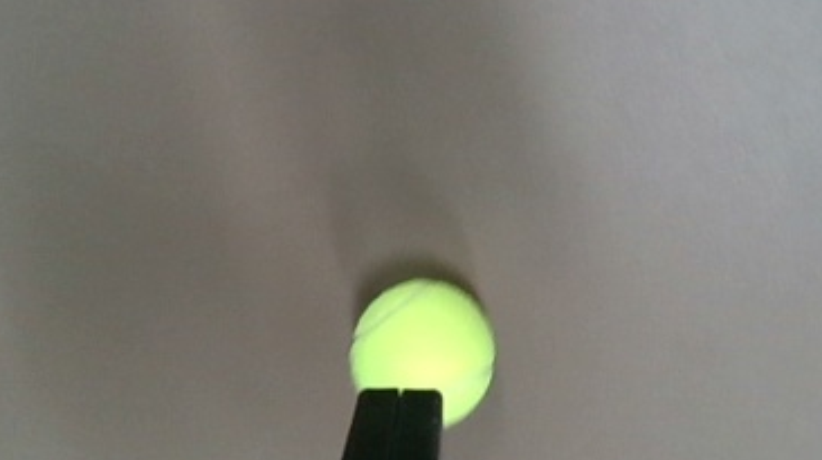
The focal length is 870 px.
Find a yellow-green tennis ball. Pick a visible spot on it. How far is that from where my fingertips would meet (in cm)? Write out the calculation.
Where the fingertips would meet: pixel (397, 439), depth: about 16.4 cm
Yellow-green tennis ball: pixel (423, 337), depth: about 36.3 cm
Forward = object depth - fingertip depth = 36.3 - 16.4 = 19.9 cm
Right of the fingertips: about -0.1 cm
Down from the fingertips: about 3.2 cm
Total distance = sqrt(forward^2 + right^2 + down^2) = sqrt(19.9^2 + (-0.1)^2 + 3.2^2) = 20.2 cm
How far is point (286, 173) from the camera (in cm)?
42.4
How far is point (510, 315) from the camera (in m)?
0.419
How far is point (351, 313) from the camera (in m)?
0.431
